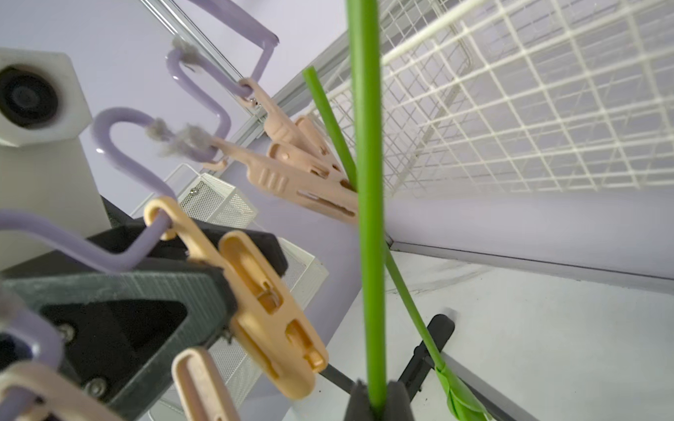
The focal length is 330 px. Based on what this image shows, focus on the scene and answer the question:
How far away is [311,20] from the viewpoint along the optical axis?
16.03 inches

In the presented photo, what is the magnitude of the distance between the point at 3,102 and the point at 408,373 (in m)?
0.491

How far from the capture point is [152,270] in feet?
0.359

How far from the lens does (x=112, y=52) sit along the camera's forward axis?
0.587m

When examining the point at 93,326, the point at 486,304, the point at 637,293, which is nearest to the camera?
the point at 93,326

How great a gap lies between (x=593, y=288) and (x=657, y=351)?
0.307ft

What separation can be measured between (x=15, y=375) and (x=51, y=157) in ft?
0.333

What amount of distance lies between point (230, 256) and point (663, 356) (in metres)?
0.420

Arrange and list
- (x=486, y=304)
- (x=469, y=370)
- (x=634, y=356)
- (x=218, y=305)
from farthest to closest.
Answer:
(x=486, y=304) → (x=469, y=370) → (x=634, y=356) → (x=218, y=305)

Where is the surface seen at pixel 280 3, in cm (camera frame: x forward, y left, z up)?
(42.3, 6.7, 23.8)

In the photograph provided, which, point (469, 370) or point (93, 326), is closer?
point (93, 326)

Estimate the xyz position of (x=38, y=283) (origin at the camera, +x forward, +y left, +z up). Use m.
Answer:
(0.114, 0.091, -0.021)

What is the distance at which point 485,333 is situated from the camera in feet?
1.497

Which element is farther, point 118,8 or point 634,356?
point 118,8

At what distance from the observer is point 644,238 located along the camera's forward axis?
1.068 ft

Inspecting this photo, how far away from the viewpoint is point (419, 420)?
45.1 centimetres

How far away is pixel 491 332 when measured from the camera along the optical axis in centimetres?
45.1

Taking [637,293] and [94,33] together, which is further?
[94,33]

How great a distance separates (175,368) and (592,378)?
0.412m

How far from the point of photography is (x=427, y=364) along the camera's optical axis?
1.589 feet

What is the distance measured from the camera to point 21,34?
539mm

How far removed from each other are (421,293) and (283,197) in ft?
1.721

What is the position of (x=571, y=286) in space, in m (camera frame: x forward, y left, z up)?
(0.405, -0.312, -0.094)
